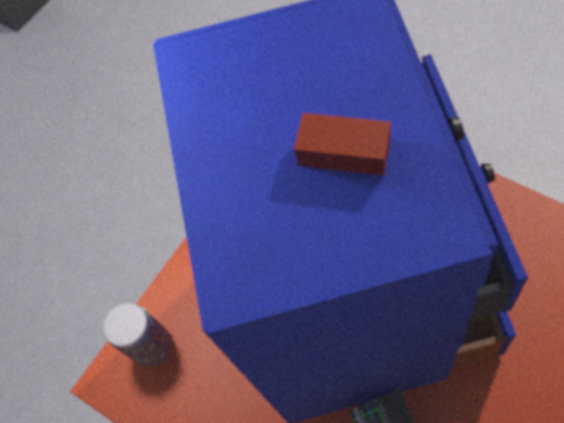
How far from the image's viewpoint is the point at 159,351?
1028 mm

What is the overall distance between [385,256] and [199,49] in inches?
12.21

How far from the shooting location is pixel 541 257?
3.423 ft

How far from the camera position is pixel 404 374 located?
0.880 meters

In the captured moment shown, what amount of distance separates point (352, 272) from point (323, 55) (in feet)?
0.799

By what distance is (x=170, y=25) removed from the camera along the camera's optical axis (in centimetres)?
265.2

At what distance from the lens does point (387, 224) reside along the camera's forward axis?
0.575 m

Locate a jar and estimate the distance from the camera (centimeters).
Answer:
(137, 335), 96.0 centimeters

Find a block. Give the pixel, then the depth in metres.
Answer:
[342,143], 0.585 metres

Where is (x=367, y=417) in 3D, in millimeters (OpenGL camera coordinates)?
(120, -289, -898)

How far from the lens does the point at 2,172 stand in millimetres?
2439

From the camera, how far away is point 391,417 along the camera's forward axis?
2.930 feet

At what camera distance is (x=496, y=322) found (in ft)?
2.985

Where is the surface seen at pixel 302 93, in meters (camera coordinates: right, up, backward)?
(0.021, 0.120, -0.655)
